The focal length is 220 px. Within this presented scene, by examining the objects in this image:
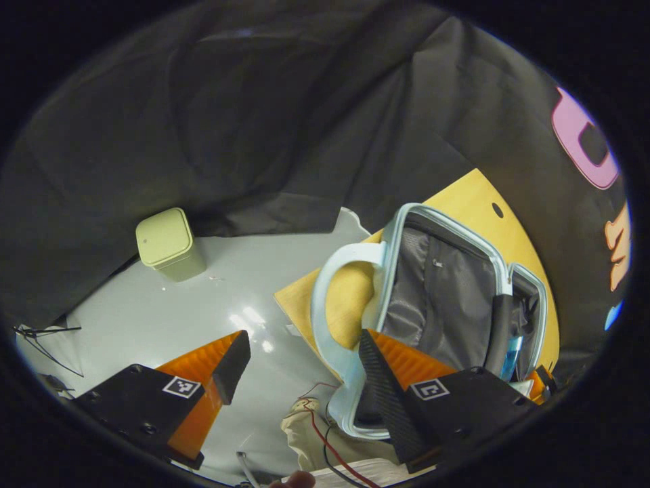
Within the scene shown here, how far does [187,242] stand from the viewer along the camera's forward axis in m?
0.658

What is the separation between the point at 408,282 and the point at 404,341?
0.077 m

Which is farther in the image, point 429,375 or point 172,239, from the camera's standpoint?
point 172,239

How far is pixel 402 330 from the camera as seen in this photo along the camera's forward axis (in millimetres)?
206

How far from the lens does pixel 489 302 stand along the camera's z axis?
0.248 meters

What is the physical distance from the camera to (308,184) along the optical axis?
0.823 m

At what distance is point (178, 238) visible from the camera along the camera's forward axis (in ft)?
2.141

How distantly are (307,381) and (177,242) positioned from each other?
877 mm

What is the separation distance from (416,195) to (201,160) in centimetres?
81.4

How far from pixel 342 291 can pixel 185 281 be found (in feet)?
3.148

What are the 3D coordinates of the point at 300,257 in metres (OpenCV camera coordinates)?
(-0.119, 0.078, 1.067)

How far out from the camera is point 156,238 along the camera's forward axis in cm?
62.5

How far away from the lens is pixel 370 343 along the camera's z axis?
0.117m

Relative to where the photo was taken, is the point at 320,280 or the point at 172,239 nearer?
the point at 320,280

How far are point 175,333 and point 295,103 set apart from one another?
1.153m

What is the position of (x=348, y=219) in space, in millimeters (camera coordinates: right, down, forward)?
(134, -155, 1220)

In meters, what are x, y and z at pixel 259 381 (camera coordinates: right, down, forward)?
(-0.283, 0.710, 0.764)

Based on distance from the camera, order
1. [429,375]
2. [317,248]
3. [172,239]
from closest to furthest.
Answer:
1. [429,375]
2. [172,239]
3. [317,248]

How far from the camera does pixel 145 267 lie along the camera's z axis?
2.769 ft

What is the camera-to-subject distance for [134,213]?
493mm

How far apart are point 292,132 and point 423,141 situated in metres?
0.471

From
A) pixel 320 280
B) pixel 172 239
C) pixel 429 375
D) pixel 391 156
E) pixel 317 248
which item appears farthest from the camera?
pixel 317 248
